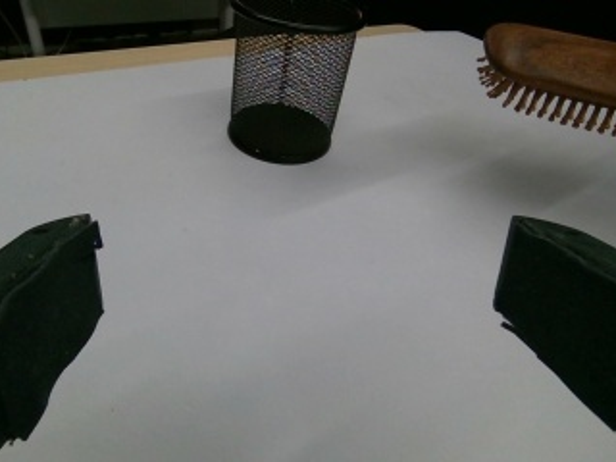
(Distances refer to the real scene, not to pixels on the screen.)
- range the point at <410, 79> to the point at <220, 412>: 0.417 m
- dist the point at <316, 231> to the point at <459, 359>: 0.106 m
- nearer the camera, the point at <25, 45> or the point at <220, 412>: the point at <220, 412>
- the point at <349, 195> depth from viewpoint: 0.297 m
